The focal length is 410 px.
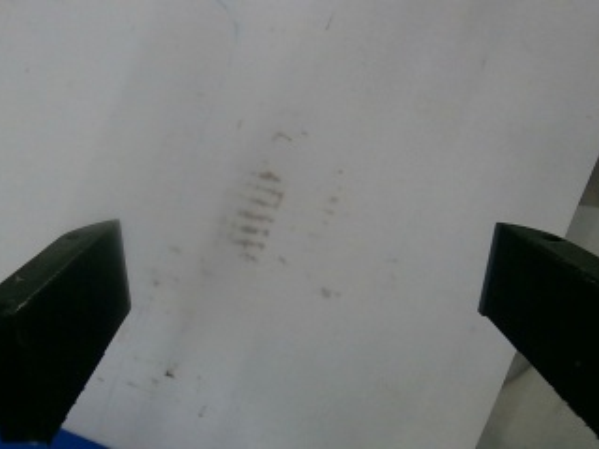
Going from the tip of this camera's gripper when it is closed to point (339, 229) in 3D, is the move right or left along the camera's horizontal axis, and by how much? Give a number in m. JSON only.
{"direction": "right", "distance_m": 0.032}

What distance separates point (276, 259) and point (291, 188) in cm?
5.8

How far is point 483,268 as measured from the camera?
0.339m

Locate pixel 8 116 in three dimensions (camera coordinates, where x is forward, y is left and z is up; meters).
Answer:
(0.306, 0.234, 0.087)

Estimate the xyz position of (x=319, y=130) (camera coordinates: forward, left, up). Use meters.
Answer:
(0.324, -0.015, 0.075)

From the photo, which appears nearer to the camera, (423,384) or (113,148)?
(113,148)

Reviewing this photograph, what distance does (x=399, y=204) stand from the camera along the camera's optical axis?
0.332 meters

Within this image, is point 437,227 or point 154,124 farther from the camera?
point 437,227

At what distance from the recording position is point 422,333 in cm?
33.8

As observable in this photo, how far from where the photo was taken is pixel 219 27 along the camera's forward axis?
0.315 metres

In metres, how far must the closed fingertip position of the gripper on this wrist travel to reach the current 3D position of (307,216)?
0.213

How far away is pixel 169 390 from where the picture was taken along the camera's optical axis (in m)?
0.325

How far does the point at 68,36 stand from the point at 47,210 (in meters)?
0.140

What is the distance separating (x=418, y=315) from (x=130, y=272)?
23.6 centimetres

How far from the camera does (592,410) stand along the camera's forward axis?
0.075 metres

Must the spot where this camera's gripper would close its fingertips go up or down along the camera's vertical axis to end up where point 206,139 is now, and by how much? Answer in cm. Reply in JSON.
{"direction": "up", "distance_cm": 7.5}

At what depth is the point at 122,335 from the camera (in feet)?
1.051

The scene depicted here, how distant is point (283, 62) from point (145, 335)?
24.6 centimetres

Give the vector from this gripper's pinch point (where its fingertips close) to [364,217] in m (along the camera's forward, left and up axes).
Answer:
(0.216, -0.051, 0.013)

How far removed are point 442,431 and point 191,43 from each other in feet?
1.226

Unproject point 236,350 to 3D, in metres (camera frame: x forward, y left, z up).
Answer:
(0.327, 0.052, -0.103)

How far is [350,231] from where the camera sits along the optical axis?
0.330 m

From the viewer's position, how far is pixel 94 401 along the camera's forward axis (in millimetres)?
321

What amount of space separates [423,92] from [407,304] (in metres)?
0.169

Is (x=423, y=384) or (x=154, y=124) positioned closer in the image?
(x=154, y=124)
